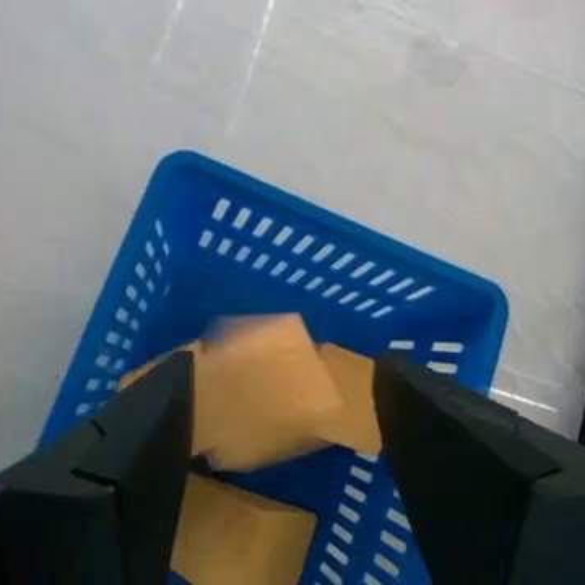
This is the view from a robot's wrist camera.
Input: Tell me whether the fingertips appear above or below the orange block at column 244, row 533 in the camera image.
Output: The fingertips appear above the orange block at column 244, row 533 in the camera image.
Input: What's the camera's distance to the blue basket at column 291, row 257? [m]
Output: It's 0.177 m away.
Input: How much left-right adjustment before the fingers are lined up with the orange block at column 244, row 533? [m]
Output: That's 0.011 m to the left.
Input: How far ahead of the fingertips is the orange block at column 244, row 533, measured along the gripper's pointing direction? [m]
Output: Around 0.031 m forward.
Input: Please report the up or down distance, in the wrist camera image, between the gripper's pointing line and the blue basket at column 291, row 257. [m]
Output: Should be 0.003 m up.
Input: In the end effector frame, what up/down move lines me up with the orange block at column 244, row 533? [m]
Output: Roughly 0.073 m down.
